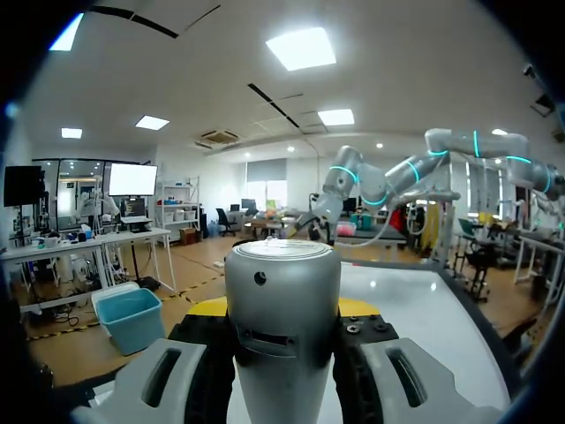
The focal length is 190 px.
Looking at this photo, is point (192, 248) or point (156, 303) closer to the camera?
point (156, 303)

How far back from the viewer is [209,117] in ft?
9.534

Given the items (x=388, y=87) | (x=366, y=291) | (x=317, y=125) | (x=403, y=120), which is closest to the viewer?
(x=366, y=291)

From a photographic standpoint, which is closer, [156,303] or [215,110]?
[156,303]

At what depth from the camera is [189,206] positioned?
15.467 ft

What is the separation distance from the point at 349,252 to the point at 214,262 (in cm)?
255.2

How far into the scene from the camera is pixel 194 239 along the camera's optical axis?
14.017ft

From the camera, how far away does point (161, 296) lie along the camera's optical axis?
5.306 feet

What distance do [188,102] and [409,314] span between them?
10.985ft

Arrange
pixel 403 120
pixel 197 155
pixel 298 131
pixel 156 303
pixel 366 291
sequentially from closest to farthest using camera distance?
pixel 366 291 < pixel 156 303 < pixel 403 120 < pixel 298 131 < pixel 197 155

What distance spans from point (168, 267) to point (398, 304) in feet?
10.245

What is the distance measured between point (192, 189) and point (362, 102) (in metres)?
4.714

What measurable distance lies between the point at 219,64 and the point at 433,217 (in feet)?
14.159

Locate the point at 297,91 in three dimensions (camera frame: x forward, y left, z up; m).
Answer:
(2.231, -0.159, 1.822)

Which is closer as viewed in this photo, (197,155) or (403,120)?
(403,120)

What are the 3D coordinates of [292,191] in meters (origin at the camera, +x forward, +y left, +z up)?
(5.521, -0.173, 0.809)

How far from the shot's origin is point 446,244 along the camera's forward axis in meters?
1.657

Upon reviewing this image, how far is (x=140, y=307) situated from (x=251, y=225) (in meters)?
1.645

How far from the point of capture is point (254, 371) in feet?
0.224

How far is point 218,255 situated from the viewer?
3421 mm

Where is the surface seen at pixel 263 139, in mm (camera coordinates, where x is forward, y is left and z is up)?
(4320, 578, 1967)

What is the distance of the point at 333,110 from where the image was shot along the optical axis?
2696 mm

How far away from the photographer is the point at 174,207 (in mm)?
4266
